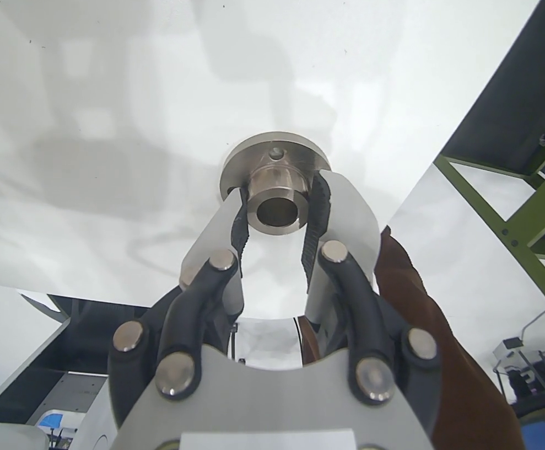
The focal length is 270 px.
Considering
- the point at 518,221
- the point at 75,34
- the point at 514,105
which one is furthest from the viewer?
the point at 514,105

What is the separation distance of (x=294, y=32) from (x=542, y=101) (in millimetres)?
857

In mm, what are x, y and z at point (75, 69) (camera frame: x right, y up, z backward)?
(-77, 60, -94)

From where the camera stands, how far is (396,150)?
0.119 meters

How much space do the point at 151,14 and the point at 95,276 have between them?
179mm

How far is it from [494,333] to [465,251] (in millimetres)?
1091

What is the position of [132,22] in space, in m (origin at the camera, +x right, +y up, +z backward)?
(-0.049, 0.070, -0.083)

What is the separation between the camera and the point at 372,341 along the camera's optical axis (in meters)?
0.067

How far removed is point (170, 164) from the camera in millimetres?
126

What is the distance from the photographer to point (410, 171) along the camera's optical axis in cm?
12.7

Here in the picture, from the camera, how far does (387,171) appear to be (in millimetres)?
127

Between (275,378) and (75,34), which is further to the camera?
(75,34)

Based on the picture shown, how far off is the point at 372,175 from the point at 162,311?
0.354 feet

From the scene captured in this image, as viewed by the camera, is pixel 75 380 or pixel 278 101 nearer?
pixel 278 101

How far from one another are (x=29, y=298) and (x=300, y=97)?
3.262 feet

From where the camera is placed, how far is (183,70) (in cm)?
9.4

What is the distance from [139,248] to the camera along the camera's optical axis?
0.173m

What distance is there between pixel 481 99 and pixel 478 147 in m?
0.139

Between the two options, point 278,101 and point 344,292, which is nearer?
point 344,292

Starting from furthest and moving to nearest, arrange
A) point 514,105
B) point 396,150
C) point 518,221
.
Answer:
point 514,105, point 518,221, point 396,150

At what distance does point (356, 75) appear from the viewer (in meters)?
0.094

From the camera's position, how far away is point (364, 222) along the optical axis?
0.320 ft

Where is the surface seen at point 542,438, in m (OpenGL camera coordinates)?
(1.712, -1.384, -1.533)
